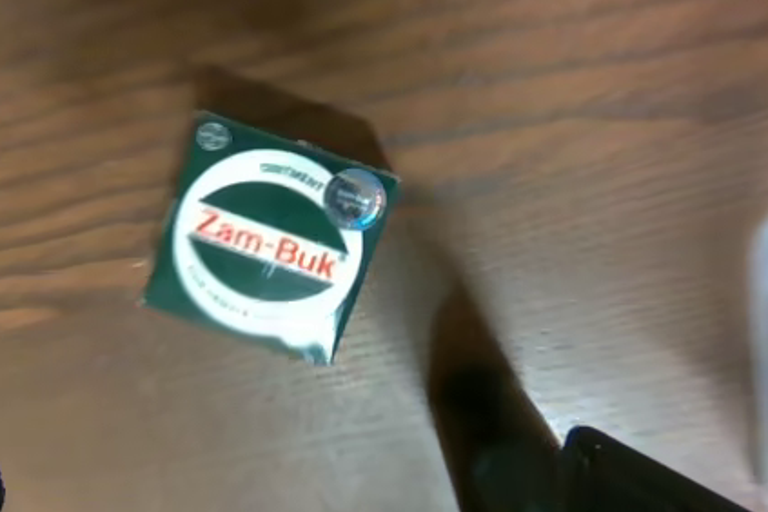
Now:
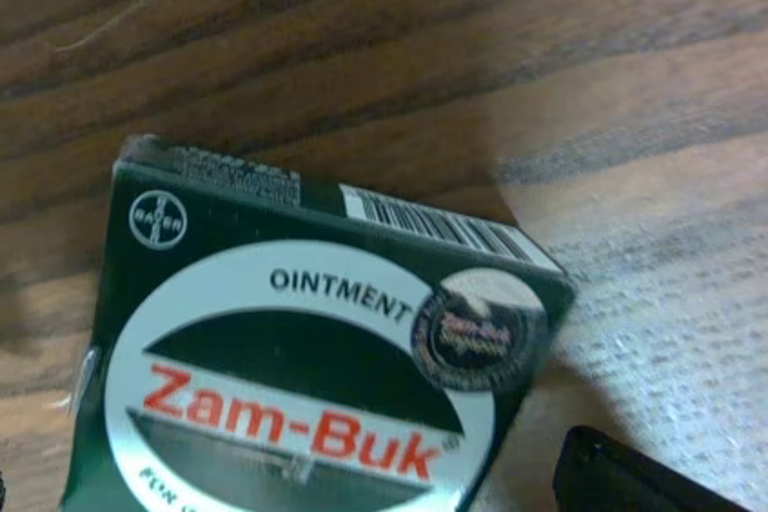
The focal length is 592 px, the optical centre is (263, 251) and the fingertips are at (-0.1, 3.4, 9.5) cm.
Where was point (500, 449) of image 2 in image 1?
[366, 264]
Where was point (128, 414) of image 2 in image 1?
[186, 235]
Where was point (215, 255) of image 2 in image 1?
[236, 154]
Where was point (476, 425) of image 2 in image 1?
[353, 248]
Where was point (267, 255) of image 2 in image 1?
[260, 155]
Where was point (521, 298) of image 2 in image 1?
[374, 183]
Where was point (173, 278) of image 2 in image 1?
[216, 164]
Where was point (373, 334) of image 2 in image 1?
[305, 197]
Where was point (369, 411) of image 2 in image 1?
[303, 238]
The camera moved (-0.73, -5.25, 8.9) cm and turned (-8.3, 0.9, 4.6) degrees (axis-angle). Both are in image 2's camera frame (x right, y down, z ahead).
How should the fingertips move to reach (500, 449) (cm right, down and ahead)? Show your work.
Same point in image 1: (366, 264)
Lens distortion: small
Without the rotation = (366, 264) rotated by (8.3, -0.9, -4.6) degrees = (355, 170)
Disparity in y = 170 - 449 = -279 px
Pixels from centre = 170 - 251 = -81 px
Depth = (focal length * move down - pixels from centre * move ahead) / disparity = (592 * (-5.25) - (-81) * 8.9) / (-279) = (-3108 - (-720.9)) / (-279) = -2387.1 / (-279) = 8.6 cm
Right of the camera = (x - centre x) * depth / focal length = (500 - 263) * 8.6 / 592 = 3.4 cm
Down from the camera = (y - centre y) * depth / focal length = (449 - 251) * 8.6 / 592 = 2.9 cm
From the fingertips = (right, down, depth) - fingertips = (3.4, 2.9, 8.6) - (-0.1, 3.4, 9.5) = (3.5, -0.5, -0.9) cm
If I closed now, would that point be between the fingertips? maybe
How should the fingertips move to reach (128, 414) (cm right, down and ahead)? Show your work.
Same point in image 1: (186, 235)
Lens distortion: small
Without the rotation = (186, 235) rotated by (8.3, -0.9, -4.6) degrees = (171, 155)
Disparity in y = 155 - 414 = -259 px
Pixels from centre = 155 - 251 = -96 px
Depth = (focal length * move down - pixels from centre * move ahead) / disparity = (592 * (-5.25) - (-96) * 8.9) / (-259) = (-3108 - (-854.4)) / (-259) = -2253.6 / (-259) = 8.7 cm
Right of the camera = (x - centre x) * depth / focal length = (128 - 263) * 8.7 / 592 = -2.0 cm
Down from the camera = (y - centre y) * depth / focal length = (414 - 251) * 8.7 / 592 = 2.4 cm
From the fingertips = (right, down, depth) - fingertips = (-2.0, 2.4, 8.7) - (-0.1, 3.4, 9.5) = (-1.9, -1.0, -0.8) cm
If I closed now, would that point be between the fingertips? maybe
